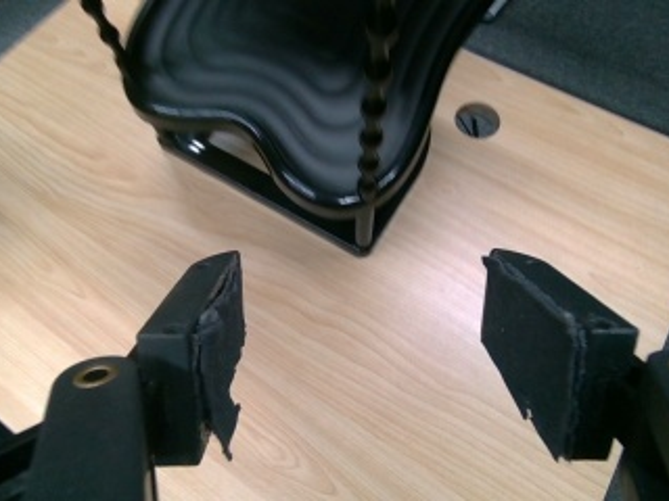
1. I want to know how far point 653,172 is from the camera.
That's 471 millimeters.
2. what is distance of point 590,280 to the camera
About 432 millimeters.
3. What's the range from the camera to point 15,149?
Close to 508 millimeters.
